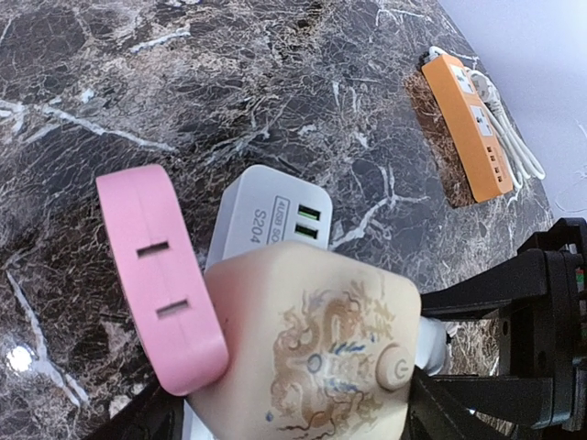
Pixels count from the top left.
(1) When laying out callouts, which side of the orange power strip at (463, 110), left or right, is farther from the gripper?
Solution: right
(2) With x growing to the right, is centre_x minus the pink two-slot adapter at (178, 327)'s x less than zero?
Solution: no
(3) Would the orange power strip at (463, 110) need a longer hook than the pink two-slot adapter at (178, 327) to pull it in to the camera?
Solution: yes
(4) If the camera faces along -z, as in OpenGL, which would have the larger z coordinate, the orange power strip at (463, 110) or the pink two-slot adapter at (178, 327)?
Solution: the pink two-slot adapter
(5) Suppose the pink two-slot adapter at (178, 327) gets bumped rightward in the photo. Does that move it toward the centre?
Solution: yes
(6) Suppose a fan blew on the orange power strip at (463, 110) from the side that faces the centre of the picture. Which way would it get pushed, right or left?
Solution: right
